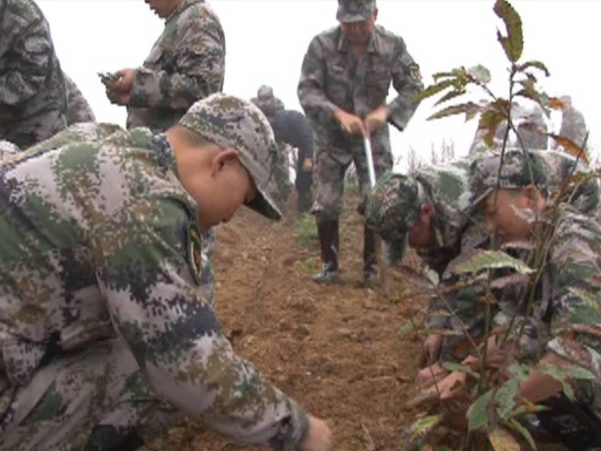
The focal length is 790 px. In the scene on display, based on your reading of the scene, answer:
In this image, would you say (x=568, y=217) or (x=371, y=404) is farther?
(x=371, y=404)

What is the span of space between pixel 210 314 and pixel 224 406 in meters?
0.22

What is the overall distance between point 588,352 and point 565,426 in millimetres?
845

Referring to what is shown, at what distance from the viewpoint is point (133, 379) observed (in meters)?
2.22

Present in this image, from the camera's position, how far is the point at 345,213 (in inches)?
390

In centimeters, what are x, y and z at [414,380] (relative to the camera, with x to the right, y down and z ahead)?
(50, 68, 348)

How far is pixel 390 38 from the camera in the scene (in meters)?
5.51

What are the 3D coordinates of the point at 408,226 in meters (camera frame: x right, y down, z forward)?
(0.48, 0.00, 3.48)

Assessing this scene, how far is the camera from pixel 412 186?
11.4ft

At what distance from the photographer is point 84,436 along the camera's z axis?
7.14 feet

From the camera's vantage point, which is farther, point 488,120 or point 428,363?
point 428,363

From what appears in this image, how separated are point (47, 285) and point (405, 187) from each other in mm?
1936

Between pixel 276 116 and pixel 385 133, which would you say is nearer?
pixel 385 133

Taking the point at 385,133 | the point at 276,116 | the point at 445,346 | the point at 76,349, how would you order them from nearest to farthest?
the point at 76,349
the point at 445,346
the point at 385,133
the point at 276,116

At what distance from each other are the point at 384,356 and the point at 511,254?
1275 mm

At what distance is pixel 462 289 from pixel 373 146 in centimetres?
255

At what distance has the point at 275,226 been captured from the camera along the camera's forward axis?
9.87m

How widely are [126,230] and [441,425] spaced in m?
1.05

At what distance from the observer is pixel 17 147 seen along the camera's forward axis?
4.37 m

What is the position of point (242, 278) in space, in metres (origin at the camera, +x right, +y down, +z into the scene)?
(-0.45, 0.41, 6.10)

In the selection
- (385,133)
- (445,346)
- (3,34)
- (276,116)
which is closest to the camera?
(445,346)

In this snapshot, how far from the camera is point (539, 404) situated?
256 cm

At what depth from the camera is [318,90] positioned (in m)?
5.58
